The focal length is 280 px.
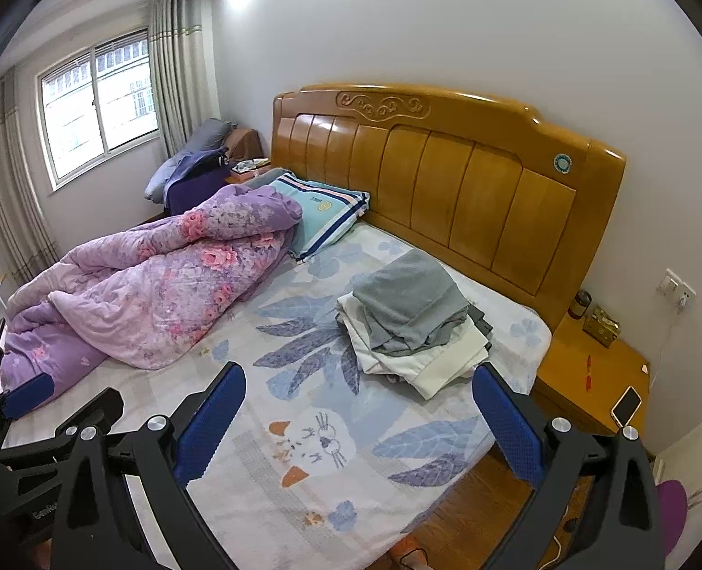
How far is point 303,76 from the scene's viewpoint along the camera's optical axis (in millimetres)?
1301

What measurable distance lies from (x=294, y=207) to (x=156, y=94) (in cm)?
255.7

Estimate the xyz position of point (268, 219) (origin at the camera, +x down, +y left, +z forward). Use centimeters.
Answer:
(-22.1, 27.7, 90.5)

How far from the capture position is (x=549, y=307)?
2.363ft

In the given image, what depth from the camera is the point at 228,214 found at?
0.838 meters

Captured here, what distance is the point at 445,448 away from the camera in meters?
0.524

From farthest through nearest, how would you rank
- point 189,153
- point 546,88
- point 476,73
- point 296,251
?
point 189,153 → point 296,251 → point 476,73 → point 546,88

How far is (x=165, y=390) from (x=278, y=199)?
29.15 inches

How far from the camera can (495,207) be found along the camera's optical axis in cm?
75.9

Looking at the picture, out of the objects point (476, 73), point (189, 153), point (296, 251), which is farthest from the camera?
point (189, 153)

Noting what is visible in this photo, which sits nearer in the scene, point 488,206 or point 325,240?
point 488,206

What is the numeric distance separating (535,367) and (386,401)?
434 millimetres

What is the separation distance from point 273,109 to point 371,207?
103.0 centimetres

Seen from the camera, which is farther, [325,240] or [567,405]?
[325,240]

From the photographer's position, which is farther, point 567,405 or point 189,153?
point 189,153

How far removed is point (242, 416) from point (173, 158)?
8.529 ft

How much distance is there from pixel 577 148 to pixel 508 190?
25.9cm

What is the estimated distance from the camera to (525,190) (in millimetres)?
666

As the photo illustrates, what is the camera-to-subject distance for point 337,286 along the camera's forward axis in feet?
3.108

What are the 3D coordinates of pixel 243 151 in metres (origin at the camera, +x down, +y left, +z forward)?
(-1.107, 0.899, 2.047)

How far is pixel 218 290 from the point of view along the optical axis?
805 mm

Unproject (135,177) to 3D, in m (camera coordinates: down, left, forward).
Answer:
(-1.147, 2.308, 2.203)

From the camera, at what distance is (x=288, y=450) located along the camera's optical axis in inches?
21.23
